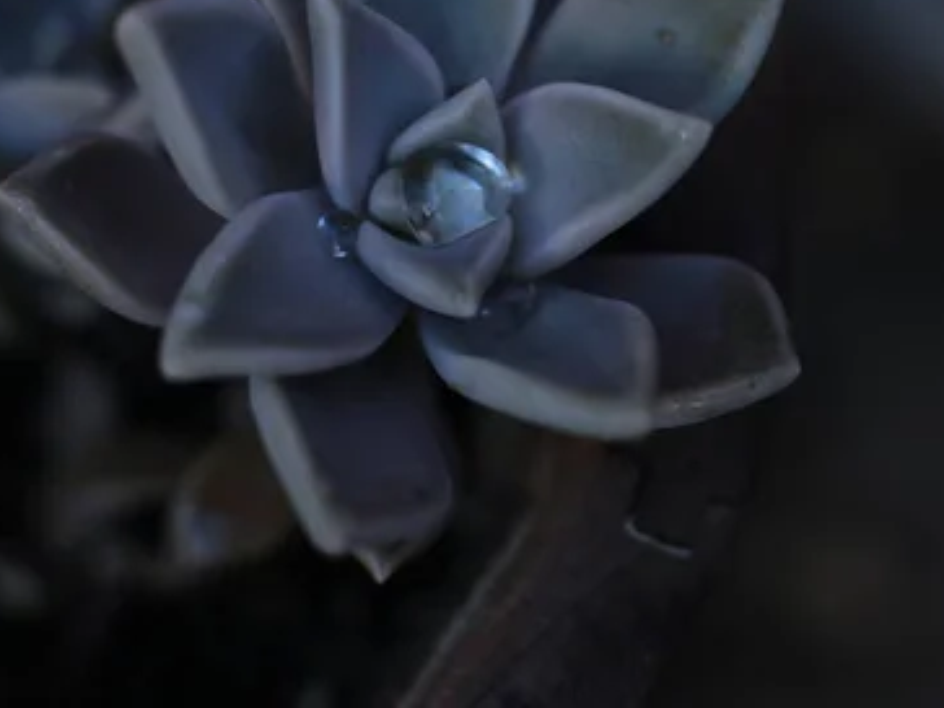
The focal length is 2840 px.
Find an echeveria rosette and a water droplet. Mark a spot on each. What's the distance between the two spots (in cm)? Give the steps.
Echeveria rosette: pixel (418, 167), depth ≈ 28.6 cm
Water droplet: pixel (455, 190), depth ≈ 28.5 cm
Difference in the image plane ≈ 0.4 cm
Depth difference = 28.6 − 28.5 = 0.1 cm
Straight-line distance = √(difference in the image plane² + depth difference²) = √(0.4² + 0.1²) = 0.4 cm
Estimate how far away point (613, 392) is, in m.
0.26
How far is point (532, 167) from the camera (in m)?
0.28
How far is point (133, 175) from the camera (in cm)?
27.6
